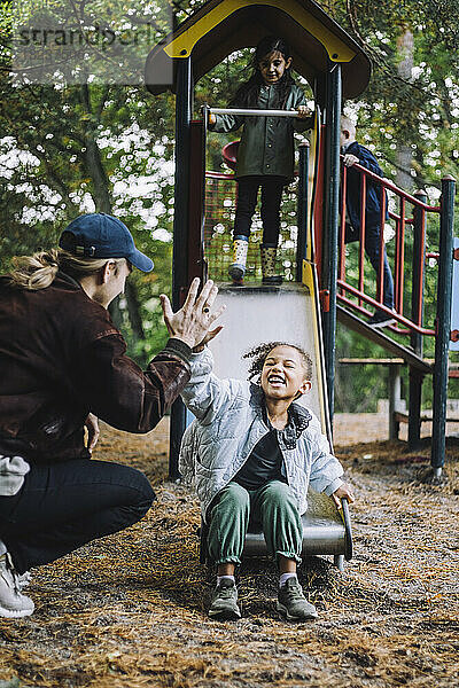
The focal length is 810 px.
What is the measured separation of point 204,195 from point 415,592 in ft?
9.31

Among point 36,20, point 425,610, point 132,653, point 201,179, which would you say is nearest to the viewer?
point 132,653

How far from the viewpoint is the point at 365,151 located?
249 inches

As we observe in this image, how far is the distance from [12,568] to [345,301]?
3742 millimetres

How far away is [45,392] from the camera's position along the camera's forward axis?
8.69 feet

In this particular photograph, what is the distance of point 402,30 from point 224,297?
8052 mm

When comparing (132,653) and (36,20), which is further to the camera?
(36,20)

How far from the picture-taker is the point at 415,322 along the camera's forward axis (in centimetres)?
634

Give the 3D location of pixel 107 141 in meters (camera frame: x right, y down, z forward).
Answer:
(-1.71, -2.83, 11.39)

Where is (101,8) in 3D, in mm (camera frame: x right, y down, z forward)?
(-1715, -4498, 10914)

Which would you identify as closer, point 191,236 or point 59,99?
point 191,236

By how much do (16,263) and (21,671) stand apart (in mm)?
1298

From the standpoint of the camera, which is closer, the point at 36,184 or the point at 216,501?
the point at 216,501

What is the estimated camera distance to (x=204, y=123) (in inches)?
200

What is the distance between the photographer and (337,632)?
286 centimetres

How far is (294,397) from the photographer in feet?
11.5

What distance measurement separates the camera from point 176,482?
6.09 m

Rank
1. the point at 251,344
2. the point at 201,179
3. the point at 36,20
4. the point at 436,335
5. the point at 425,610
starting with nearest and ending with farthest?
1. the point at 425,610
2. the point at 251,344
3. the point at 201,179
4. the point at 436,335
5. the point at 36,20

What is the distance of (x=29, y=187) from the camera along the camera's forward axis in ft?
36.3

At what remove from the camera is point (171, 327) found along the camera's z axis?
284 cm

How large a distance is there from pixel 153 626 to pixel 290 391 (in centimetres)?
114

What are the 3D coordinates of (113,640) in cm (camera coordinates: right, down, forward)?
(-38, 97, 268)

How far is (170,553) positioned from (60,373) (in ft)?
5.58
